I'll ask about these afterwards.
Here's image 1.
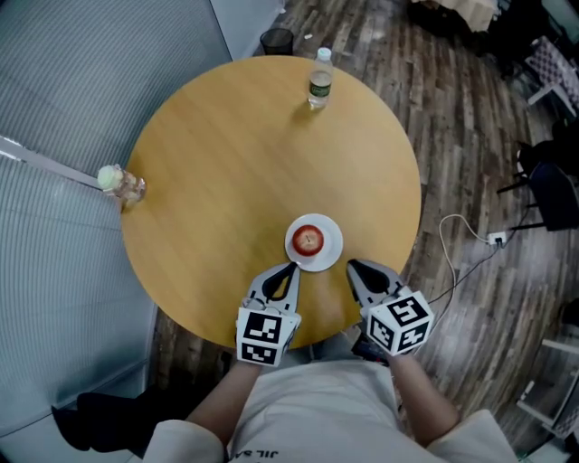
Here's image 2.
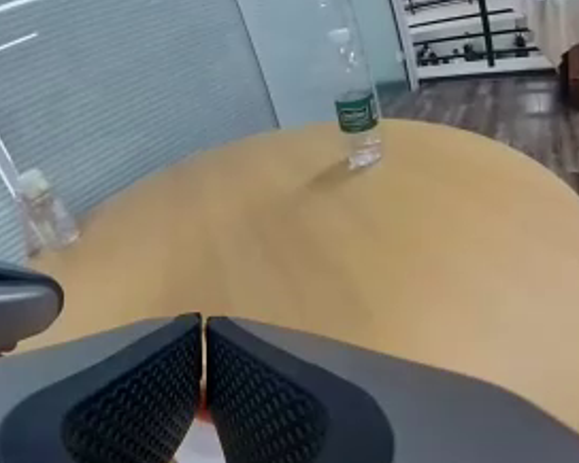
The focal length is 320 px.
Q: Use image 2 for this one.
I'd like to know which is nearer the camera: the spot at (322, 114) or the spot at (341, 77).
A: the spot at (341, 77)
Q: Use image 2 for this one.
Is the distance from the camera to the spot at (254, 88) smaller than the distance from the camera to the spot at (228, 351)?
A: no
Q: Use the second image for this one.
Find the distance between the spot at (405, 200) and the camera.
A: around 45.7 centimeters
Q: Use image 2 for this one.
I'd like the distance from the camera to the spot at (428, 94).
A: around 254.5 centimeters
